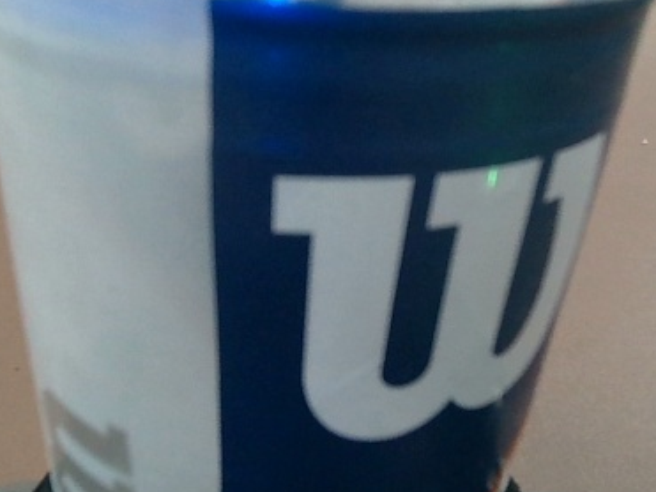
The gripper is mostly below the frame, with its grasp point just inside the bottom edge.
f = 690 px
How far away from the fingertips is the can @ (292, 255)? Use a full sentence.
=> The separation between the fingertips and the can @ (292, 255) measures 12 cm.
